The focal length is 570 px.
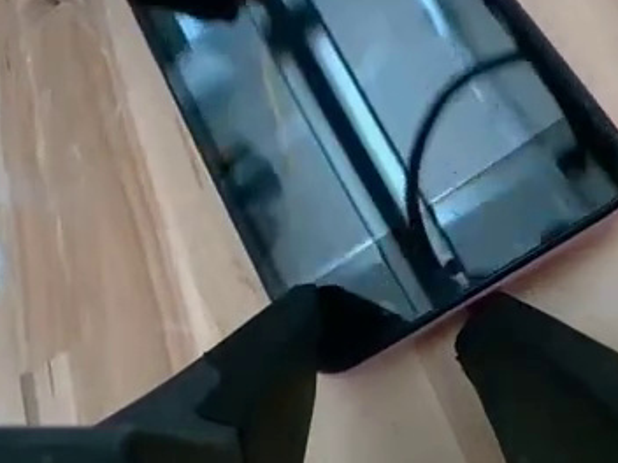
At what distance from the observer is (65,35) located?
0.191m

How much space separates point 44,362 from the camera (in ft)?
0.500

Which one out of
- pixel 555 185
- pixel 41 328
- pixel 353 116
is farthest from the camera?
pixel 41 328

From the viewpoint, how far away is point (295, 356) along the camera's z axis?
0.262 feet

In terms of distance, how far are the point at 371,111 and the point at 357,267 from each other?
0.112 ft

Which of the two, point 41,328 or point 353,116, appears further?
point 41,328

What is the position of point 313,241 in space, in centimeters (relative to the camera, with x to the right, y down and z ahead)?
(0.1, 0.2, 11.9)

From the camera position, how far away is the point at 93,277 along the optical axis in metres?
0.152

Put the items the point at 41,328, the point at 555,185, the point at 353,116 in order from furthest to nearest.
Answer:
the point at 41,328 → the point at 353,116 → the point at 555,185

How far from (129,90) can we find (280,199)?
0.233 feet

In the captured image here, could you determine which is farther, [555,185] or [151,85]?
[151,85]

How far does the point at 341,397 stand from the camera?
0.109 m

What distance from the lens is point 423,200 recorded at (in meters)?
0.110

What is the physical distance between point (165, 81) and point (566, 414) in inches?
4.85

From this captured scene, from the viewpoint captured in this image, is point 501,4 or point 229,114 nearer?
point 501,4

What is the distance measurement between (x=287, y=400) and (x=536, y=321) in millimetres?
40

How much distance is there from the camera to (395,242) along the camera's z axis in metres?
0.111

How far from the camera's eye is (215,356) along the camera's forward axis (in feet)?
0.249

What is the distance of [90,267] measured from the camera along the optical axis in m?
0.154

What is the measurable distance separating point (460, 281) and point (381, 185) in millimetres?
26

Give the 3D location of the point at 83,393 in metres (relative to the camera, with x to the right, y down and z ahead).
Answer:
(-0.054, 0.039, 0.142)

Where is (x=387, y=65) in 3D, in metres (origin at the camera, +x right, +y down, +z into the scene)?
(0.017, -0.036, 0.122)
